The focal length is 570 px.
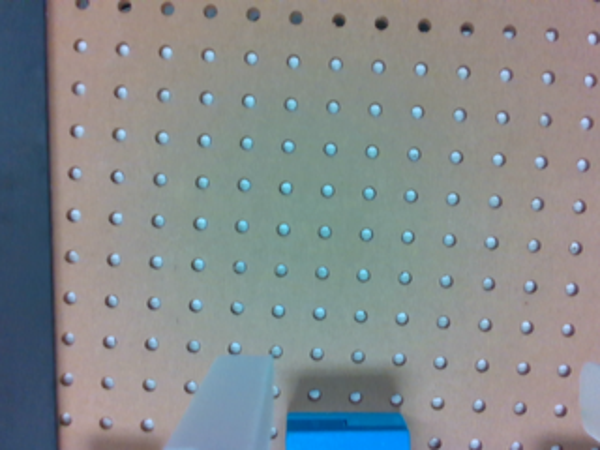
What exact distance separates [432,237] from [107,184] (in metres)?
0.198

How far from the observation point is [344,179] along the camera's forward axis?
1.139ft

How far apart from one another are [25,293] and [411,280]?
232 mm

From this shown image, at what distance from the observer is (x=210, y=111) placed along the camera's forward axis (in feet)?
1.132

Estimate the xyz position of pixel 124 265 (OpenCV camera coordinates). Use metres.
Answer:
(-0.107, 0.025, 0.350)

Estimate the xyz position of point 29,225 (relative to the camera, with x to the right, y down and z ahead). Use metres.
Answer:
(-0.161, 0.001, 0.344)

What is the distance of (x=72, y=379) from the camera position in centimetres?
35.4

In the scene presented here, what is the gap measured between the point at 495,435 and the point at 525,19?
0.827ft

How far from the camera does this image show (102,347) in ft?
1.157

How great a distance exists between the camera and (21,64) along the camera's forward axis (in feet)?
1.114

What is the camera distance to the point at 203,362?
353 millimetres

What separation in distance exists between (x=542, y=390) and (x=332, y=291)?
143mm

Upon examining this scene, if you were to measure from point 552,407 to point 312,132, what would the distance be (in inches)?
8.82

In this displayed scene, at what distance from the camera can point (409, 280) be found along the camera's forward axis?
1.155 feet

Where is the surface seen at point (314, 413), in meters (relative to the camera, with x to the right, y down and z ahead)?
(0.008, 0.116, 0.353)

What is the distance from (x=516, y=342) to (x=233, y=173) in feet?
0.658

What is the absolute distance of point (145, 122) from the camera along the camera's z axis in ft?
1.134

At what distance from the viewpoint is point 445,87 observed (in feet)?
1.132
